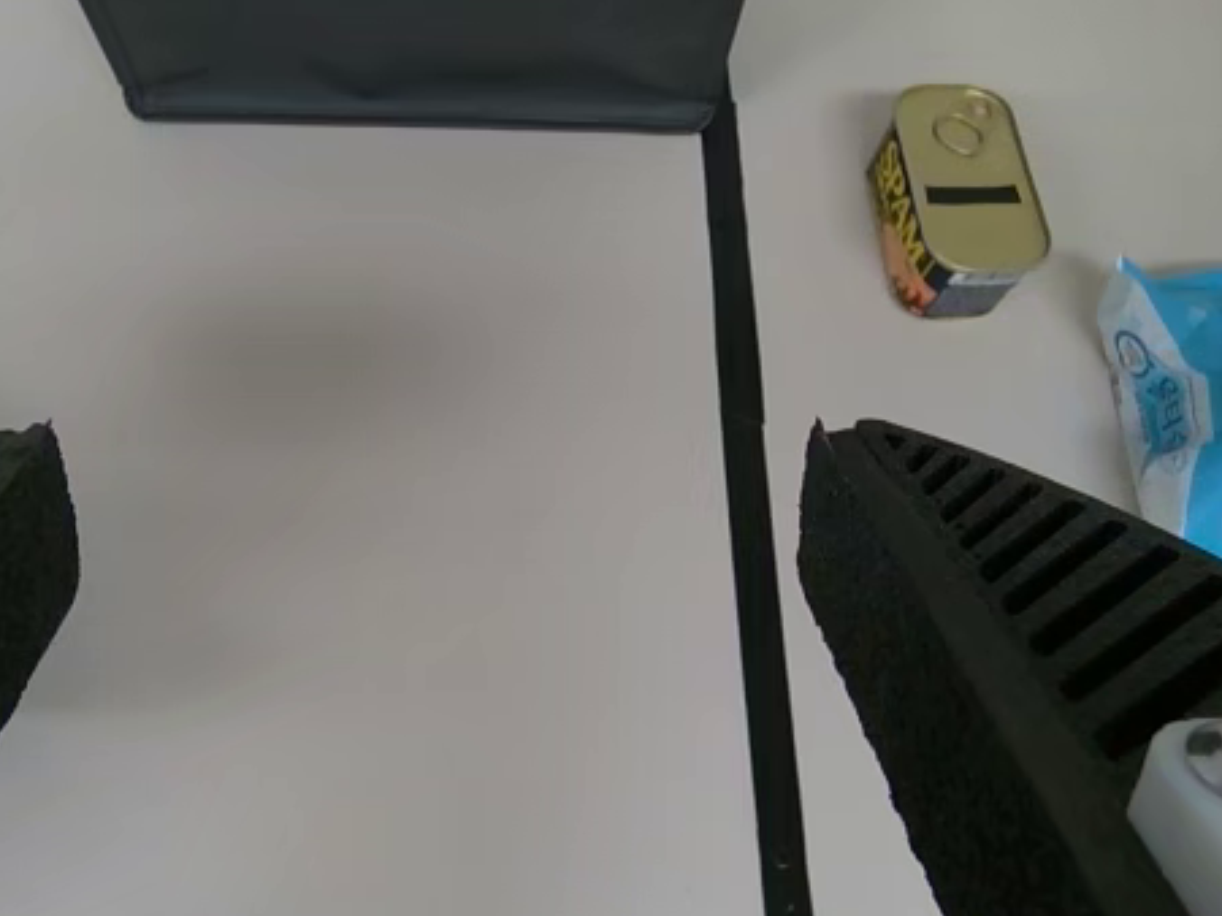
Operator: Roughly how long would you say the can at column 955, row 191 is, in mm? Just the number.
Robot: 109
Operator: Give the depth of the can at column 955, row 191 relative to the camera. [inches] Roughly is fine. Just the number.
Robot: 19
